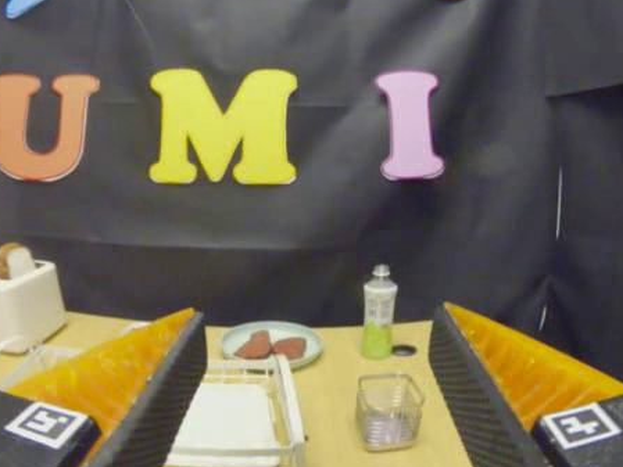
Question: which is deeper the point at (x=372, y=316) or the point at (x=533, y=148)
Reply in plain English.
Answer: The point at (x=533, y=148) is farther.

Question: The point at (x=469, y=211) is less than 200 cm from camera, true? Answer yes or no.
Answer: Yes

Question: Checking: how far is the point at (x=372, y=316) from the point at (x=211, y=99)? Reply in plain English.
Answer: About 64.8 cm.

Question: Work out how far the point at (x=140, y=160) is from the camera's viewpoint. Reply in plain English.
Answer: The point at (x=140, y=160) sits about 97.1 cm away.

Question: Say whether the point at (x=186, y=305) is located less than 70 cm from the camera that shot this. Answer yes or no.
Answer: No

Question: I need the actual distance from the point at (x=533, y=148) to the point at (x=186, y=305), not the on-screen one. Reply in plain English.
Answer: Just about 98.7 cm.

Question: Say how far the point at (x=382, y=193) is from the point at (x=140, y=160). Reply in plain English.
Answer: Looks like 57.6 cm.

Question: Tell me the distance between the camera and the point at (x=211, y=99). Reply in plain English.
Answer: Roughly 96.9 cm from the viewpoint.

